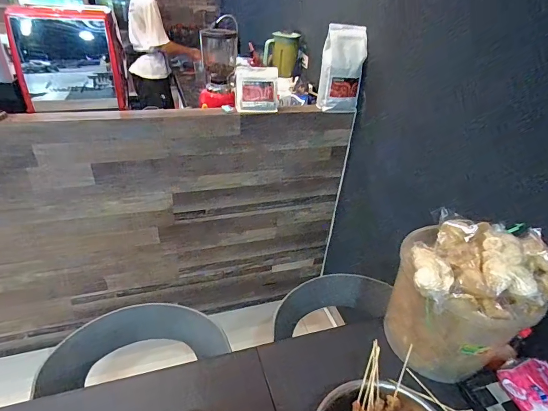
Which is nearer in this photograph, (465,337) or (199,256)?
(465,337)

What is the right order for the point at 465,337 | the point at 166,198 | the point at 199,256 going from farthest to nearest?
1. the point at 199,256
2. the point at 166,198
3. the point at 465,337

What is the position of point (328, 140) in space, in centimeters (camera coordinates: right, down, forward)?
(22.8, -27.4, 146.0)

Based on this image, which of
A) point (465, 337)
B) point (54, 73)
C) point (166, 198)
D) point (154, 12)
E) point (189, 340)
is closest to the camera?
point (465, 337)

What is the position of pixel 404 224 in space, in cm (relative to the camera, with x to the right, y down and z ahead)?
(51.3, 7.4, 137.1)

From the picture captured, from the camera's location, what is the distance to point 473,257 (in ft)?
2.35

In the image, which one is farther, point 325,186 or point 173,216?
point 325,186

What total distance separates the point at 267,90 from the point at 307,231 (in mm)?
717

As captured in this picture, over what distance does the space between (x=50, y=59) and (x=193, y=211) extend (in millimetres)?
712

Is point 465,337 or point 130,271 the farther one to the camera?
point 130,271

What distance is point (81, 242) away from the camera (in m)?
1.37

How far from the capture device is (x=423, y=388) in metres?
0.82

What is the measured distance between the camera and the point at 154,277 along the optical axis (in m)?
1.53

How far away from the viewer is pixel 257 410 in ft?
2.50

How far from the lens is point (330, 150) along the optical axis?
1.49m

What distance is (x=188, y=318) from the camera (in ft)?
3.10

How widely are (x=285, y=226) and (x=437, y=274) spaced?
0.99m

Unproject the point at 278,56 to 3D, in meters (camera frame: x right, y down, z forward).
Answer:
(0.021, -0.773, 1.807)

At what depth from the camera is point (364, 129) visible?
1.45 m

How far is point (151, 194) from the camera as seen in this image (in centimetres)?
134.7

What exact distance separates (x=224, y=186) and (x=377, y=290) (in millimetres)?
716

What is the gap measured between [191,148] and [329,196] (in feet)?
2.25

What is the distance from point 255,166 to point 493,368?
101.5 cm
